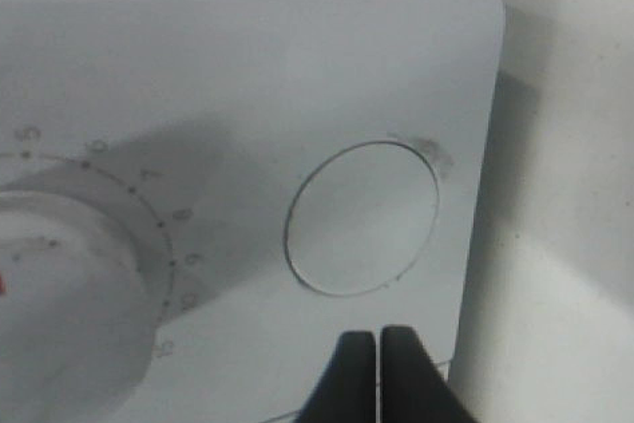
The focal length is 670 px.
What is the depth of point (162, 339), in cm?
12.3
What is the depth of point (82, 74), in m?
0.097
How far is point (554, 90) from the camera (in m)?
0.143
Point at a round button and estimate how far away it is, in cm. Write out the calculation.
Position in the image: (363, 213)
Opposite edges: (325, 291), (398, 144)
Size in the image = sqrt((398 - 325)^2 + (291 - 144)^2) = 164 px
Physical size ≈ 3.3 cm
Depth = focal length * physical size / size in the image = 670 * 3.3 / 164 = 13.5 cm
